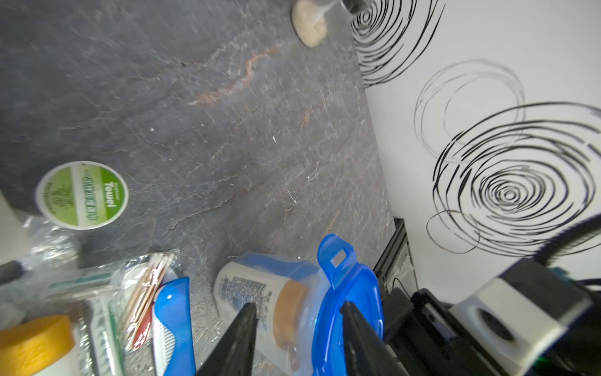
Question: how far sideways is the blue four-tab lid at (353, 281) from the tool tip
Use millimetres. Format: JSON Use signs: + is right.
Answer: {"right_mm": 35}

